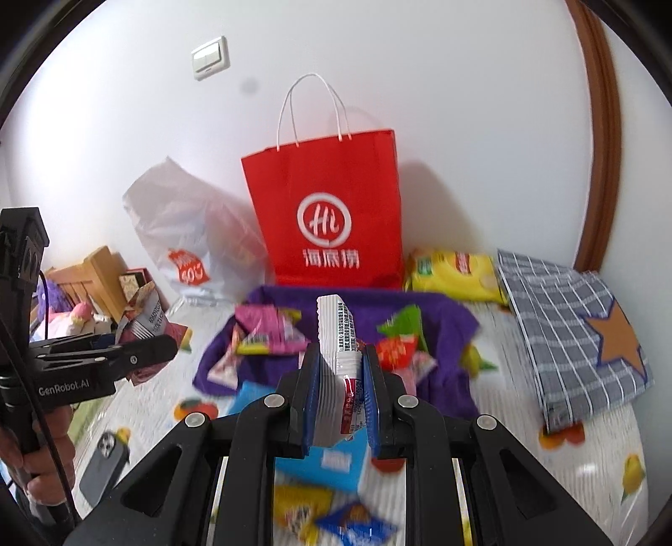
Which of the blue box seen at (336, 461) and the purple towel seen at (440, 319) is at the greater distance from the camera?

The purple towel

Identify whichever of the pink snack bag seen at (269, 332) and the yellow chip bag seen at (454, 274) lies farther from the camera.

The yellow chip bag

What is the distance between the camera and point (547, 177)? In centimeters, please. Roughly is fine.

36 cm

